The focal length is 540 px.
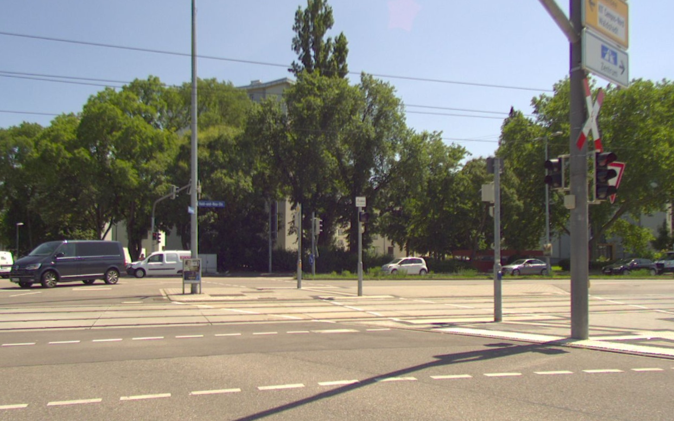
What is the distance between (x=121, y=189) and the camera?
141ft

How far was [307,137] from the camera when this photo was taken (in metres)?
41.1

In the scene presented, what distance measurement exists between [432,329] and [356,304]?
6199 mm

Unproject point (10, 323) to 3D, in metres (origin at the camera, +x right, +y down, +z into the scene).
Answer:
(-7.52, 2.51, 11.72)

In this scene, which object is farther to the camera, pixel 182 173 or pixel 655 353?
pixel 182 173

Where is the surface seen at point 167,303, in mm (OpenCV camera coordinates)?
(-5516, 2928, 17042)

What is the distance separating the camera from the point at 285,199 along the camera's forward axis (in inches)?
2171

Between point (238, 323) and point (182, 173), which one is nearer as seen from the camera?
point (238, 323)

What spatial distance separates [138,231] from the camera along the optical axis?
5047cm

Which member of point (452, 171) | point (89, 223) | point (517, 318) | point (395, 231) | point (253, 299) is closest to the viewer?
point (517, 318)

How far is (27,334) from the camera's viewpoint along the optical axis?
9714 mm

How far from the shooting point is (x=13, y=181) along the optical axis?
73.7 meters

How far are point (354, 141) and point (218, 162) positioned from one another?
421 inches

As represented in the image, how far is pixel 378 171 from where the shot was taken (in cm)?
4310

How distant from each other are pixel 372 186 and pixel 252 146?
1167 centimetres

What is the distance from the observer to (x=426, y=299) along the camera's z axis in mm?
19453

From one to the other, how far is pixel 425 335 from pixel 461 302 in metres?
8.77

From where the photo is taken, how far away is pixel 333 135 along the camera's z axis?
139ft

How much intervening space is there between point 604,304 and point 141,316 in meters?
14.2

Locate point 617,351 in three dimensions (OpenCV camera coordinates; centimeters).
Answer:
(429, 213, 869)

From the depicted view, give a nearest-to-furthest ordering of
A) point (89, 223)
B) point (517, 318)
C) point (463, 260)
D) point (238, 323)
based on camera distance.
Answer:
point (238, 323), point (517, 318), point (463, 260), point (89, 223)

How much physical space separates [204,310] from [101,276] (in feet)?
33.2
